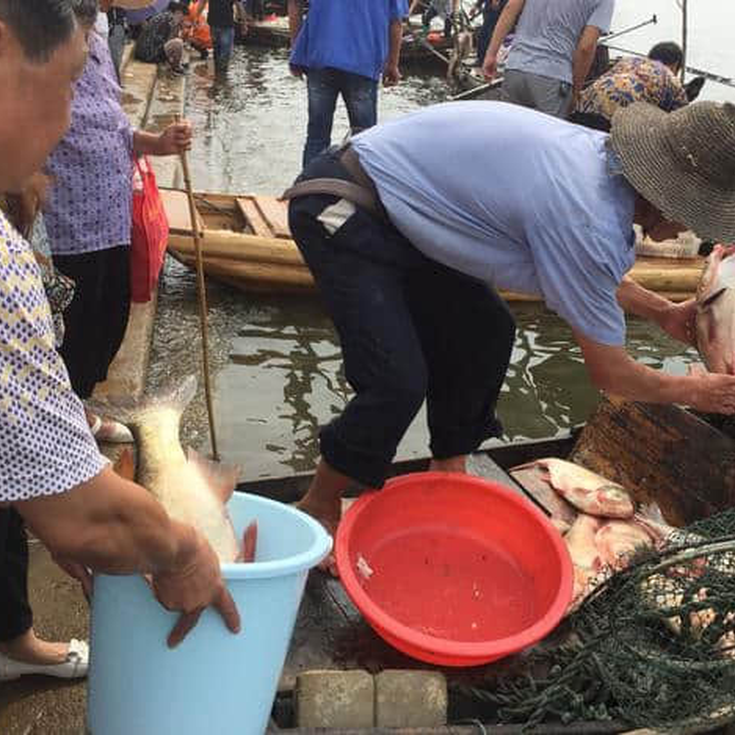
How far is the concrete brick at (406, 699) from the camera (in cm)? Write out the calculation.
Endpoints: (374, 699), (448, 699)
True span ≈ 22.7 cm
Span in the image = 448 − 374 = 74 px
Focal length ≈ 890 px
Depth = focal length × true span ÷ span in the image = 890 × 22.7 ÷ 74 = 273.0 cm
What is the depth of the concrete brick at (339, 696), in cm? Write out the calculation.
Endpoints: (294, 699), (375, 699)
True span ≈ 24.5 cm
Span in the image = 375 − 294 = 81 px
Depth = focal length × true span ÷ span in the image = 890 × 24.5 ÷ 81 = 269.2 cm
